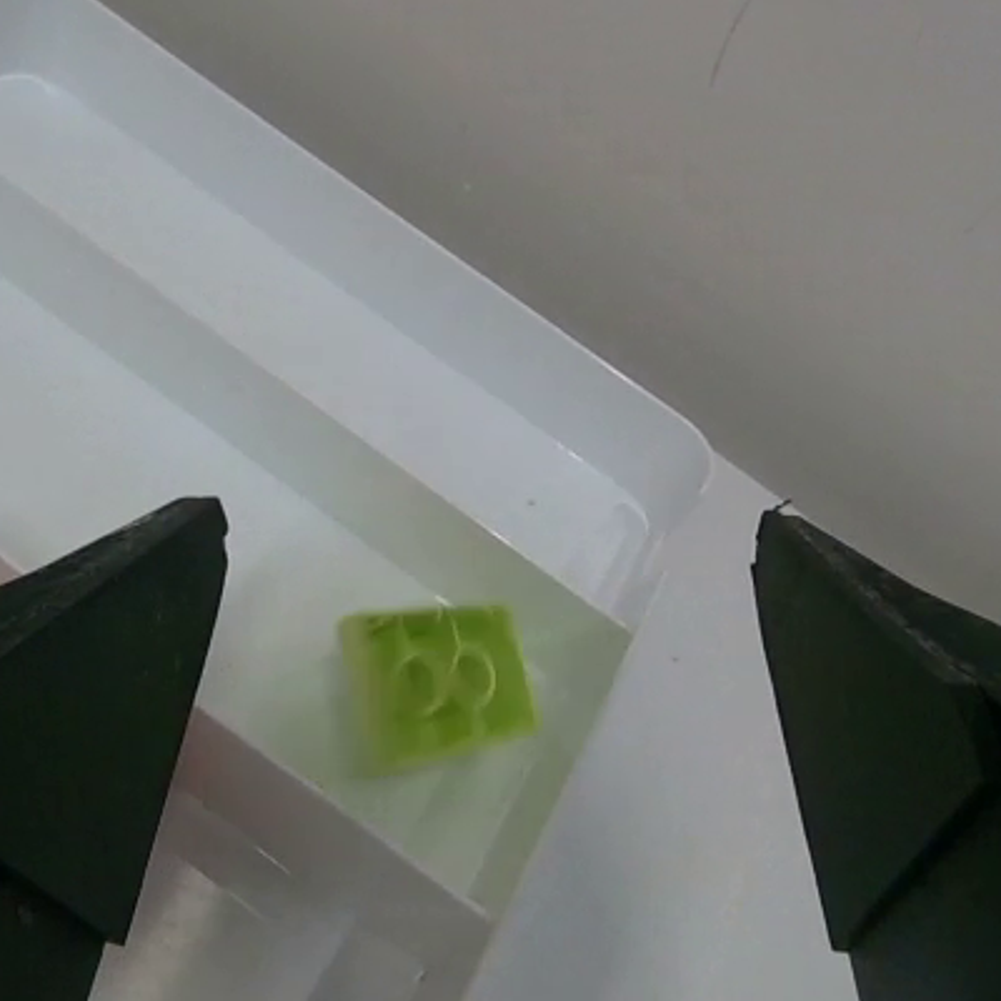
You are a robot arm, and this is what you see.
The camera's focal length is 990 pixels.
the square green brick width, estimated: 0.039 m
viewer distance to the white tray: 0.261 m
